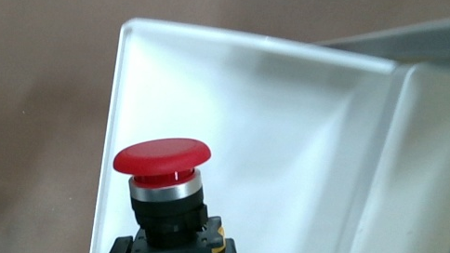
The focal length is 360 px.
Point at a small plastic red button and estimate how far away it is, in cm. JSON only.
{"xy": [160, 163], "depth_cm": 13.5}
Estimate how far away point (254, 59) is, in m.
0.192
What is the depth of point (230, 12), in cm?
36.7
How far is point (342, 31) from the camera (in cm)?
36.6
